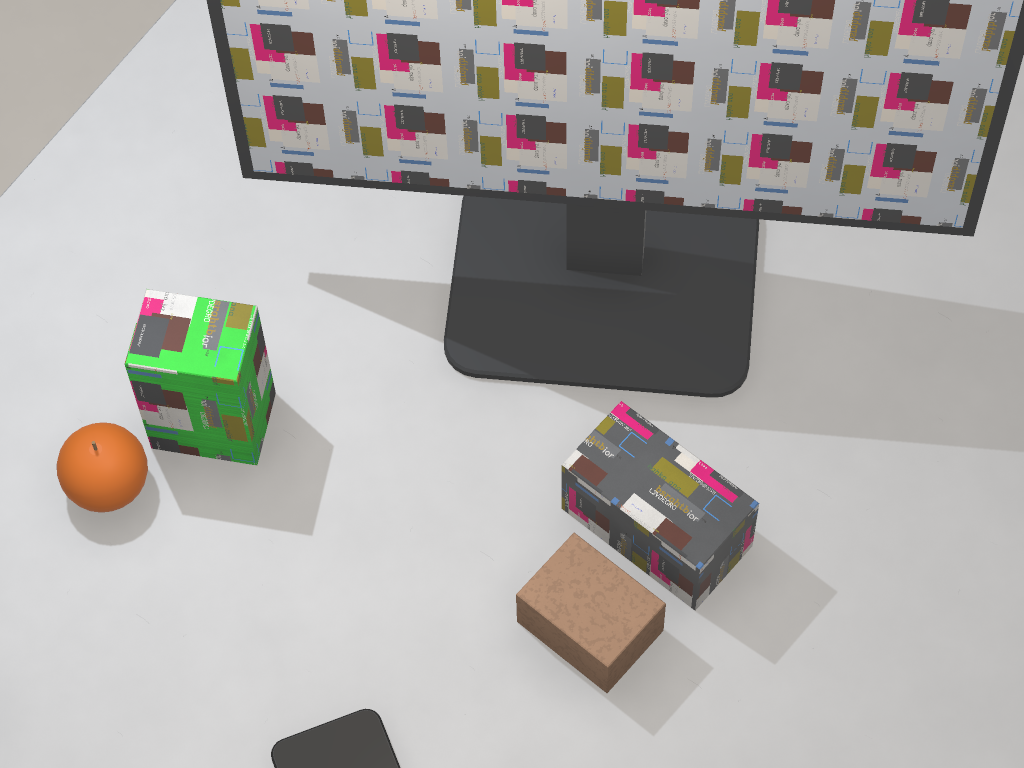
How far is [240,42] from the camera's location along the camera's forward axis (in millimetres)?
1650

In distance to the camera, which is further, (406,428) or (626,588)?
(406,428)

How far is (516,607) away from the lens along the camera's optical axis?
1.742 meters

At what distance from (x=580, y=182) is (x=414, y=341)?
0.637 feet

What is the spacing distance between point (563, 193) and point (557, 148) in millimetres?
56

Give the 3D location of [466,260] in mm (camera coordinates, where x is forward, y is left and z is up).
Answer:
(1888, 33, 90)

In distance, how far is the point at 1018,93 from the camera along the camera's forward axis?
1959 millimetres

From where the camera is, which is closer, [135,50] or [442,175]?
[442,175]

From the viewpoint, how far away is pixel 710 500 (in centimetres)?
172.7

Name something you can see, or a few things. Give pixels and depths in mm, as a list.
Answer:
- monitor [624,149]: 1714 mm

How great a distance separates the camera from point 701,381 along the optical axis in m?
1.838

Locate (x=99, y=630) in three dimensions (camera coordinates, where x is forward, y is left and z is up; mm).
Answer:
(1768, 282, -169)

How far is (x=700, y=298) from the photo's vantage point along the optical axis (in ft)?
6.134

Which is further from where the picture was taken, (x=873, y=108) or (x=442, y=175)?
(x=442, y=175)

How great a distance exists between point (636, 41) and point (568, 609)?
0.382 meters

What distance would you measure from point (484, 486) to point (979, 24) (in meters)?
0.492

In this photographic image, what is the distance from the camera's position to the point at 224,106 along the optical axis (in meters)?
1.966

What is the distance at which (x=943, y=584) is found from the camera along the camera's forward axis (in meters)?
1.774
